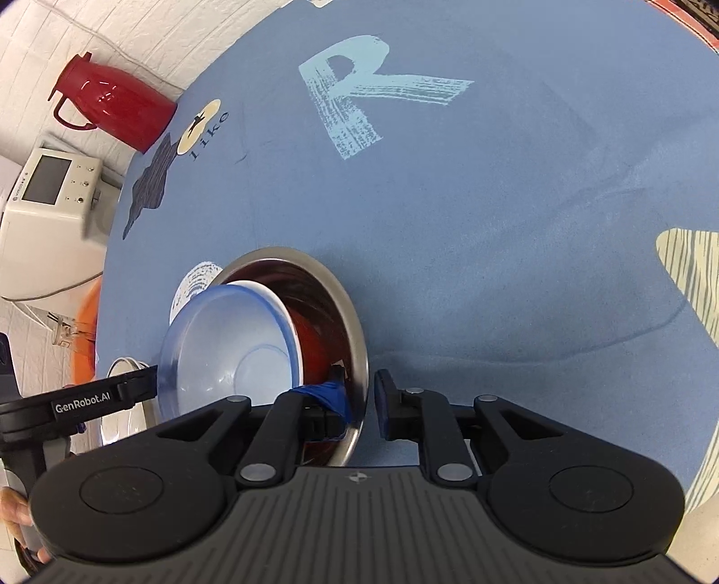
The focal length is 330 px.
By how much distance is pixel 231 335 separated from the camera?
0.526 ft

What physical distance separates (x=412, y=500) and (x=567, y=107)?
0.230 meters

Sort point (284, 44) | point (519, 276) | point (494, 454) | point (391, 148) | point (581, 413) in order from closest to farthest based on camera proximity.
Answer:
point (494, 454)
point (581, 413)
point (519, 276)
point (391, 148)
point (284, 44)

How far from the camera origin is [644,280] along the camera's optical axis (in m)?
0.122

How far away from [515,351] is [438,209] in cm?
9.4

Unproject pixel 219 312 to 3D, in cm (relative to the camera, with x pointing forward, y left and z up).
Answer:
(15.6, 6.9, -1.0)

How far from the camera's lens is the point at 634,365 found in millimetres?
116

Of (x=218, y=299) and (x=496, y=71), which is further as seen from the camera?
(x=496, y=71)

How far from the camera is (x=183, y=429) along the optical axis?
7.1 centimetres

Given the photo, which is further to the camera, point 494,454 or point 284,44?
point 284,44

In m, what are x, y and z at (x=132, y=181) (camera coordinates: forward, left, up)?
(0.571, 0.488, 0.242)

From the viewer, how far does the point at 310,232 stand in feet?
0.781

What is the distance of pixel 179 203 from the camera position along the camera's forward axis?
37.8cm

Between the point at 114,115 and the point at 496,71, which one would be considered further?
the point at 114,115

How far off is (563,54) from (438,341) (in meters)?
0.235

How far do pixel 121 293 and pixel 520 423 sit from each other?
529mm

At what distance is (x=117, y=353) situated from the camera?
37.7cm

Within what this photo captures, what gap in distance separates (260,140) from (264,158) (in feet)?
0.115

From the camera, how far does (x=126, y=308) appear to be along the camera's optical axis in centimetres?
39.0

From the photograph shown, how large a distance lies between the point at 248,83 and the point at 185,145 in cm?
14.3

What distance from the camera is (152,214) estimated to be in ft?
1.399

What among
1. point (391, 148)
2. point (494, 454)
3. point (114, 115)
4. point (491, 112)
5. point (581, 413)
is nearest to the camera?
point (494, 454)

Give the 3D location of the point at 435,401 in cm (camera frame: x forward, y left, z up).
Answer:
(9.1, -2.2, -3.1)
